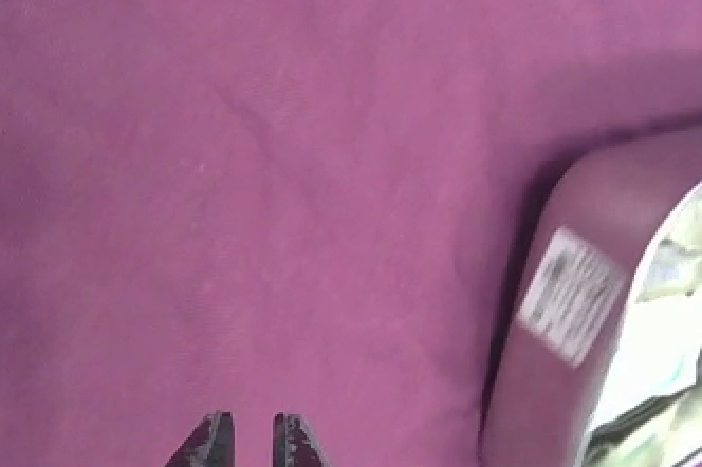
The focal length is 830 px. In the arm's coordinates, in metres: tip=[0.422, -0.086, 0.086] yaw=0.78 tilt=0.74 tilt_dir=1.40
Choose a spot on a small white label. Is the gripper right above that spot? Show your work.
Small white label: pixel (576, 284)
Where the gripper would land: (92, 288)
Offset right in the image ≈ 0.158 m
Offset up in the image ≈ -0.031 m
Image right, in the arm's axes = (cos(yaw), sin(yaw)) = (cos(0.78), sin(0.78)) = (0.711, 0.703)
Image up, in the arm's axes = (-sin(yaw), cos(yaw)) = (-0.703, 0.711)
Move = offset right * image right + offset up * image up = 0.158 * (0.711, 0.703) + (-0.031) * (-0.703, 0.711) = (0.134, 0.089) m
New position = tip + move = (0.422, -0.086) + (0.134, 0.089) = (0.556, 0.003) m
Distance to move = sqrt(0.134^2 + 0.089^2) = 0.161 m
Lined up (within 0.02 m)? 0.161 >= 0.02, so no
